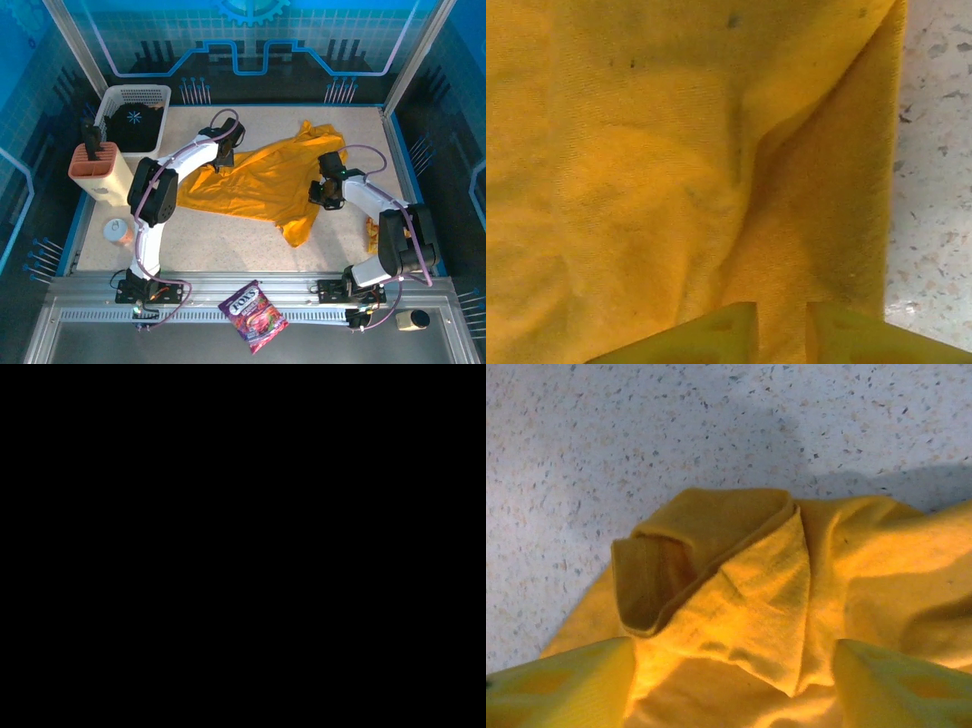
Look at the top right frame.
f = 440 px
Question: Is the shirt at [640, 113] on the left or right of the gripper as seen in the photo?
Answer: Left!

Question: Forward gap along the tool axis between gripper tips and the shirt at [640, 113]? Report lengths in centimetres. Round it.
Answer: 4 cm from the fingertips.

